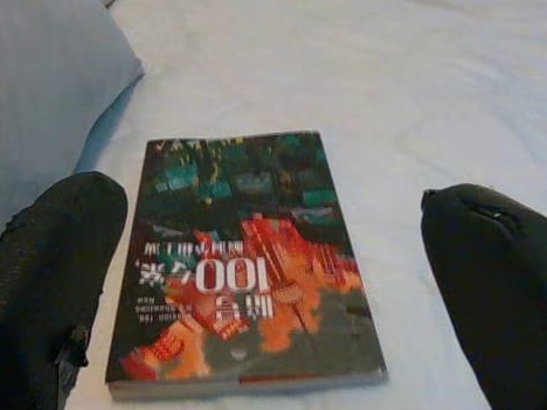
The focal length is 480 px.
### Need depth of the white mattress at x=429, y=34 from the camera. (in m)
0.562 m, roughly.

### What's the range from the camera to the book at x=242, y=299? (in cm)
It's about 28.3 cm away.

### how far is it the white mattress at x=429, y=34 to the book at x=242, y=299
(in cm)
About 42.7 cm apart.

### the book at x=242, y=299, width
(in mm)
Roughly 145 mm.

